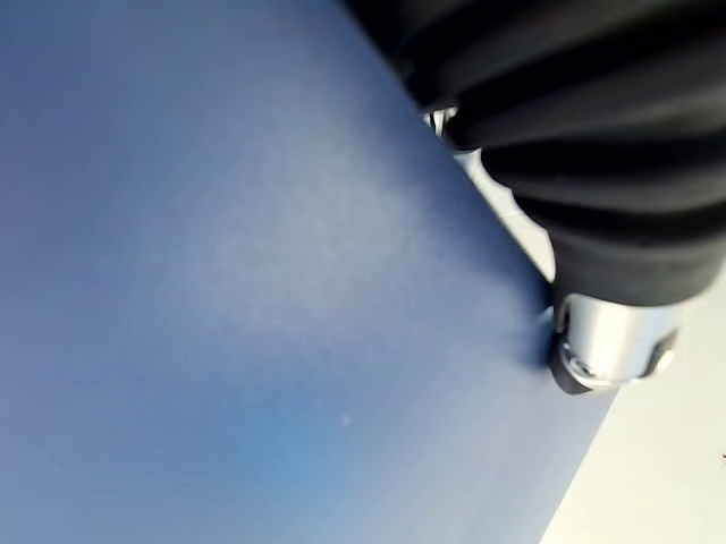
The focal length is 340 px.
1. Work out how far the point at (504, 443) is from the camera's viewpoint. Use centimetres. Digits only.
11.7
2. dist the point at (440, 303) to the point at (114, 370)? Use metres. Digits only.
0.063
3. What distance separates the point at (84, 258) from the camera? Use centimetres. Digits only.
4.5
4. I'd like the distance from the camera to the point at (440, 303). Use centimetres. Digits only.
8.3
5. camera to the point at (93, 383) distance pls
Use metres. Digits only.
0.043
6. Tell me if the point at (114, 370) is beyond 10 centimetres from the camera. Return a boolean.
False
